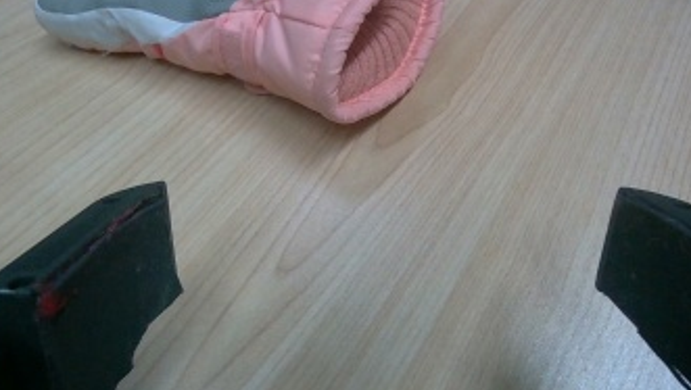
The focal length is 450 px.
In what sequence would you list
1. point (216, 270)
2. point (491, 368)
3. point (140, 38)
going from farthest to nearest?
point (140, 38) > point (216, 270) > point (491, 368)

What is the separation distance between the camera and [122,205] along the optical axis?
78 millimetres

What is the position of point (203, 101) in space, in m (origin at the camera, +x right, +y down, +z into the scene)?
(-0.061, -0.040, 0.193)

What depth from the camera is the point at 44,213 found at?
0.536 ft

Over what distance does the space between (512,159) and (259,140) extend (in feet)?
0.306

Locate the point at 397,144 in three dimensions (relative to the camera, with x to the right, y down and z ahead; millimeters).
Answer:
(19, -19, 167)

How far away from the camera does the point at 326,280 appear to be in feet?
0.448

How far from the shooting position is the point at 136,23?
19.3 cm

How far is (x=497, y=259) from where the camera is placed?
136mm

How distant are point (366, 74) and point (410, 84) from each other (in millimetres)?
23

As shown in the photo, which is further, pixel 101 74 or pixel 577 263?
pixel 101 74

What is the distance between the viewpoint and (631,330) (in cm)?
12.0

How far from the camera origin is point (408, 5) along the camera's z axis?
0.181 m

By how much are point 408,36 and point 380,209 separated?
7.6 centimetres

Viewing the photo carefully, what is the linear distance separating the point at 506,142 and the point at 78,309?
0.142 meters

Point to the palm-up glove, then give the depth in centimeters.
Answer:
(257, 9), 16.5 centimeters

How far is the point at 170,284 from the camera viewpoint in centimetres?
8.8

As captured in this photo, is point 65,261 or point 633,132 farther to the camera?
point 633,132
